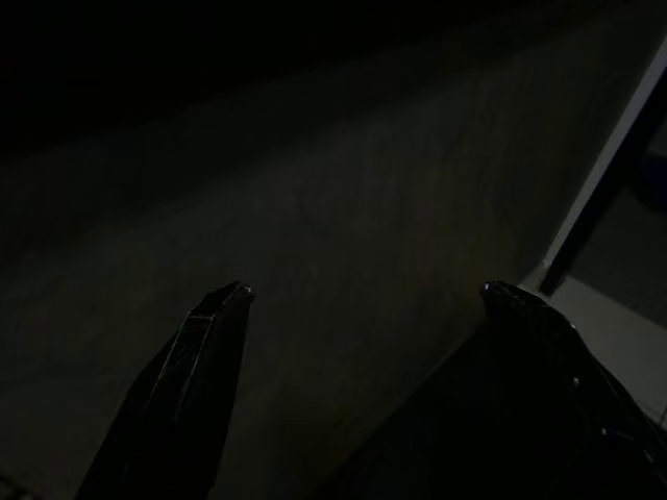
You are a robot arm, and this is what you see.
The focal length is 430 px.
Point (499, 65) or point (16, 255), farther from camera?
A: point (16, 255) B: point (499, 65)

B: point (499, 65)

If you measured straight from point (16, 255) to point (270, 216) with a ruler, what would you get?
A: 0.033 m B: 0.279 m C: 0.136 m D: 0.067 m

C: 0.136 m

How distant is point (319, 251) from point (191, 259)?
A: 0.240 m B: 0.503 m C: 0.115 m

C: 0.115 m

